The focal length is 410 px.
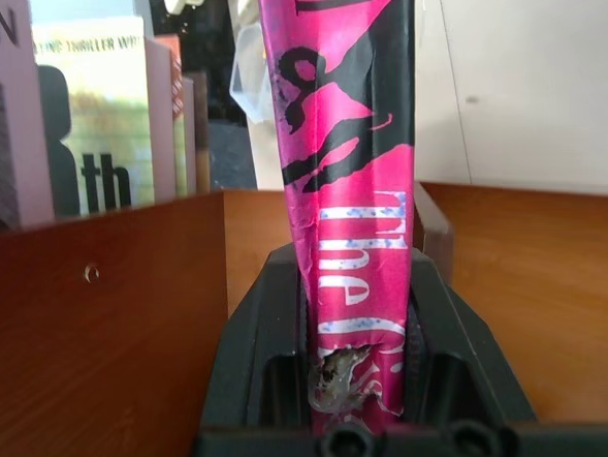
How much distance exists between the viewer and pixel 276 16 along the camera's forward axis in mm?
63

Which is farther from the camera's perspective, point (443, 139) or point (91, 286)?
point (443, 139)

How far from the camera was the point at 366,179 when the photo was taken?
0.063 metres

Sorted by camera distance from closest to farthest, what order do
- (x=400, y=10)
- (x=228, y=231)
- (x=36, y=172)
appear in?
(x=400, y=10), (x=36, y=172), (x=228, y=231)

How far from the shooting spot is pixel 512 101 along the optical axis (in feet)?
0.904

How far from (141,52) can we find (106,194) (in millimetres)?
73

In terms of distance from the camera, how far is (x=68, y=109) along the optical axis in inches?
8.10

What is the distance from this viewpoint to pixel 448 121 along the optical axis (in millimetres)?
320

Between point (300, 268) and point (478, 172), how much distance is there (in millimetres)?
273

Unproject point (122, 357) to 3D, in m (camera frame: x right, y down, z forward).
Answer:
(-0.080, 0.057, 0.178)

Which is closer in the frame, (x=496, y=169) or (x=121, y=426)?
(x=121, y=426)

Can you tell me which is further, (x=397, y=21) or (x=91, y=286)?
(x=91, y=286)

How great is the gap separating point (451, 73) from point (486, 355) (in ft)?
0.977

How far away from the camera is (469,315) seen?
0.221 ft

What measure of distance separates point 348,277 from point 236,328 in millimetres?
19

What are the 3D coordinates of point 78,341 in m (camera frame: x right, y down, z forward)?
(-0.085, 0.043, 0.153)

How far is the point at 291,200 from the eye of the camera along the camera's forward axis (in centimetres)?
6.6

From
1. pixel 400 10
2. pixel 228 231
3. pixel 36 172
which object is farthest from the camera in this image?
pixel 228 231

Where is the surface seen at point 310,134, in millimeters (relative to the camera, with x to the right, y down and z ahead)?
(1, -15, 64)

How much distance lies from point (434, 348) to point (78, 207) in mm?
209

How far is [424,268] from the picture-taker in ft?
0.256

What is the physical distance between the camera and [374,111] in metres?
0.062

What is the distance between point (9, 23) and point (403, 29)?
13.6cm
